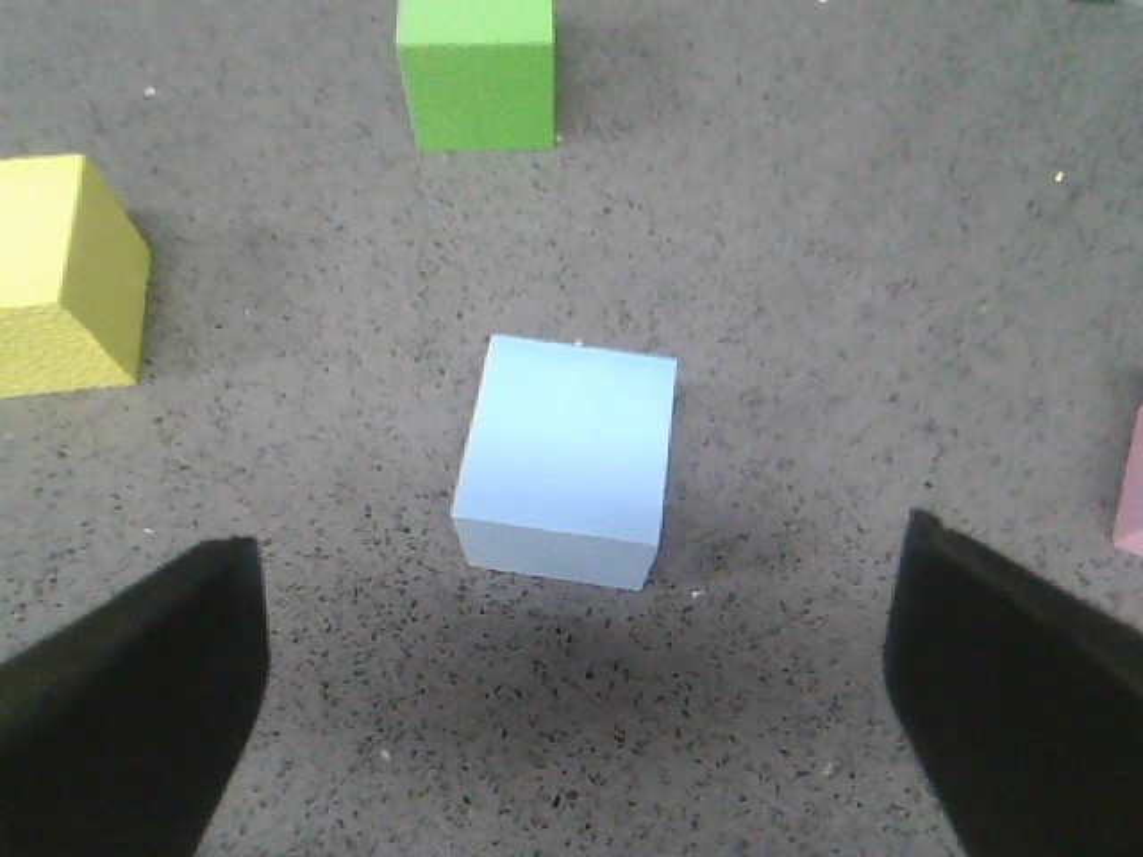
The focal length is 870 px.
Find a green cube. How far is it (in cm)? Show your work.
Position in the image: (474, 72)
Edges: (402, 75), (556, 75)
Size in the image = 556 - 402 = 154 px
True size ≈ 6.1 cm
Distance from the camera = focal length * true size / size in the image = 870 * 6.1 / 154 = 34.5 cm
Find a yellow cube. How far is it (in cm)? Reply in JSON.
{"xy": [63, 268], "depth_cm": 28.7}
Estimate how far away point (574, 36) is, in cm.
42.3
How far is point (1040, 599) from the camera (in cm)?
8.2
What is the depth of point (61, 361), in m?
0.313
